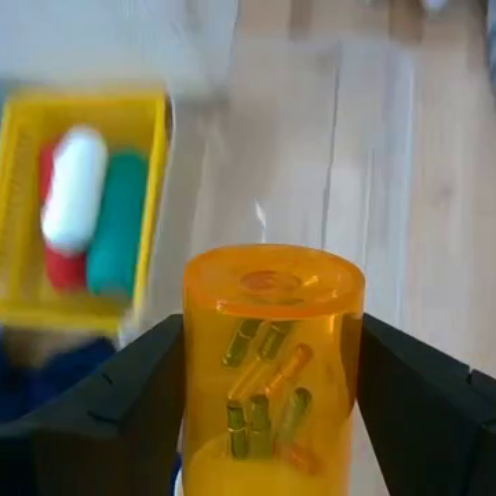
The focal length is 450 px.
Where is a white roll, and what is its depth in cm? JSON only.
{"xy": [69, 214], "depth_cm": 26.8}
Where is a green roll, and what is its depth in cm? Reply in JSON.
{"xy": [112, 254], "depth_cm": 27.2}
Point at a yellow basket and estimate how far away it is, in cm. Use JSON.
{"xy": [14, 298], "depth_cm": 30.5}
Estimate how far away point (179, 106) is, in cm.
34.5
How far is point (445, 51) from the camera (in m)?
0.320
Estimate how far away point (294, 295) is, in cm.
9.1
